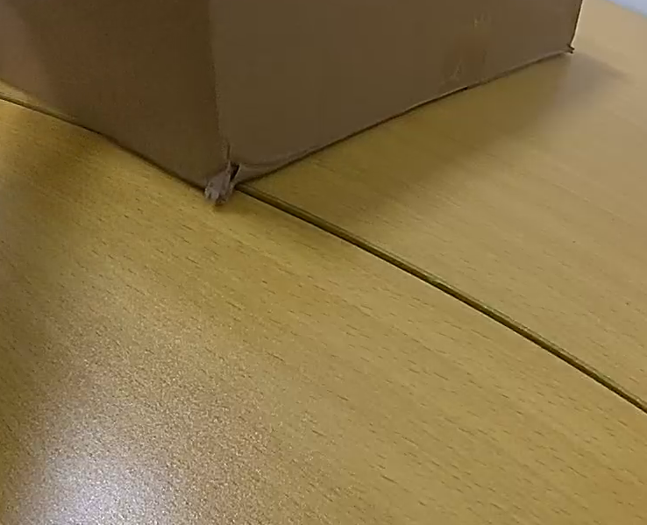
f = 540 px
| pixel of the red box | not in view |
